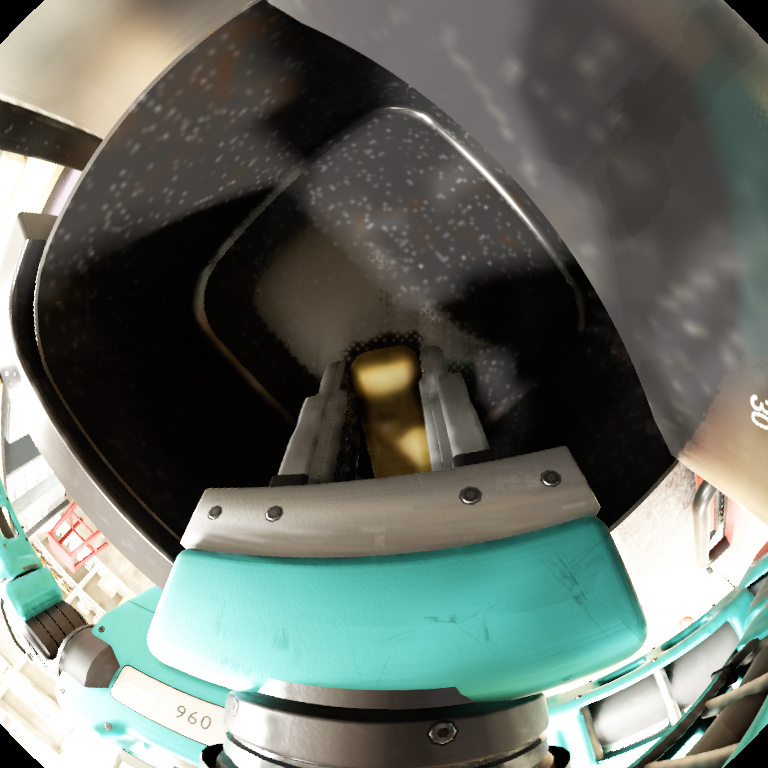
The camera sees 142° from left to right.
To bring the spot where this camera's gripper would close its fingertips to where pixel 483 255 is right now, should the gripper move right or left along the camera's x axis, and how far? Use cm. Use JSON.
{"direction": "right", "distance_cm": 6.1}

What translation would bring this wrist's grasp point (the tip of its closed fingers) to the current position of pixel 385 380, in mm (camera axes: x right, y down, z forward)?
(-1, 1, -13)

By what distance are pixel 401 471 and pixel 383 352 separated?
0.200 ft

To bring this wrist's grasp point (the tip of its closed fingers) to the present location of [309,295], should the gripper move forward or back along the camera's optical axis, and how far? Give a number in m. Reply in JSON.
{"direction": "forward", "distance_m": 0.031}

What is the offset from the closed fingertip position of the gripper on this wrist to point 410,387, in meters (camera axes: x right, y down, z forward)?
(0.010, 0.005, -0.011)

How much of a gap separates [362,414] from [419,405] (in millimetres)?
28

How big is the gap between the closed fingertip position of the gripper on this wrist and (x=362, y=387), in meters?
0.017

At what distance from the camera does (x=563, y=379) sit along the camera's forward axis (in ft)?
0.567

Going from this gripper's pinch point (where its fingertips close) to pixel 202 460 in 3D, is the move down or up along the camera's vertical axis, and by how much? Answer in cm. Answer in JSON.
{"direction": "down", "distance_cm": 3.7}

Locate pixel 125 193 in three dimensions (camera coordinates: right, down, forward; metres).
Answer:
(-0.102, -0.075, 0.074)

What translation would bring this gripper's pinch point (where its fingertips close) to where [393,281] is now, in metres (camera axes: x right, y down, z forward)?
(0.004, -0.060, 0.028)

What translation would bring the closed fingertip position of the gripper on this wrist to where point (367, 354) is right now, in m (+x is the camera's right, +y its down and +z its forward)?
(-0.010, -0.011, -0.007)

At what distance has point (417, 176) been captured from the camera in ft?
0.537

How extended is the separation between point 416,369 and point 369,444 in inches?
1.75

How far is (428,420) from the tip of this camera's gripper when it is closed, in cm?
5.8

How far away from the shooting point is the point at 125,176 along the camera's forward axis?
0.068 m

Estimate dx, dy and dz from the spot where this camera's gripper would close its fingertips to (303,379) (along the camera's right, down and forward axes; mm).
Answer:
(-55, 0, 45)

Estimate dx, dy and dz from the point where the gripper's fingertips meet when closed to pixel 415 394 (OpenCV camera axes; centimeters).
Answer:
(1.3, 0.8, -1.0)

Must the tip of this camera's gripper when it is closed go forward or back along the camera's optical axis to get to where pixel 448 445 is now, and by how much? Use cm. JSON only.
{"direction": "back", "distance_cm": 6.7}

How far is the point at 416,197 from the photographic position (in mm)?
168
